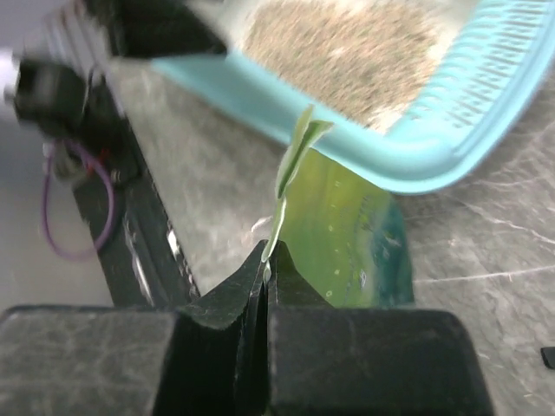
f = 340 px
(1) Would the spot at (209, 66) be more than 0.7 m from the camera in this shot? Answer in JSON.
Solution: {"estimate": false}
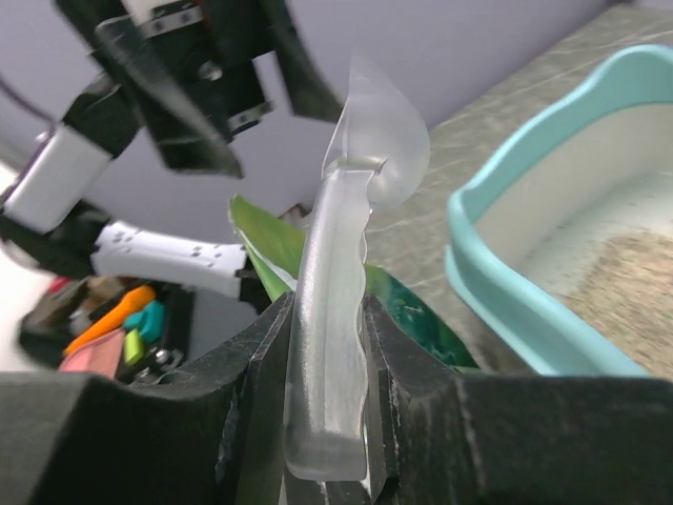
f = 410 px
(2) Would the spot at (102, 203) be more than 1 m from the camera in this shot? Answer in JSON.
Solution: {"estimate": false}
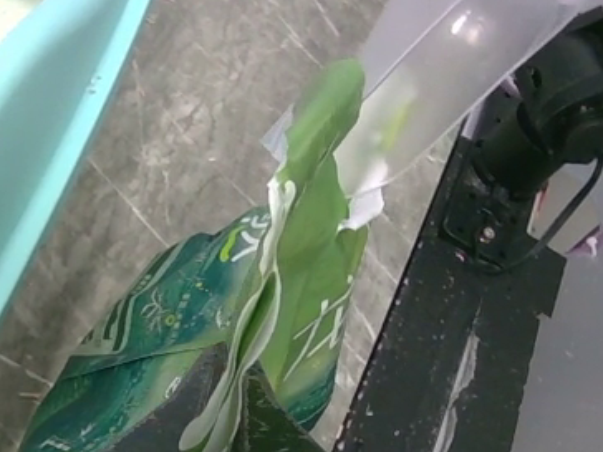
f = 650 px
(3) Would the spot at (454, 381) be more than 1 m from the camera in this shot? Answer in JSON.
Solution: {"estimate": false}
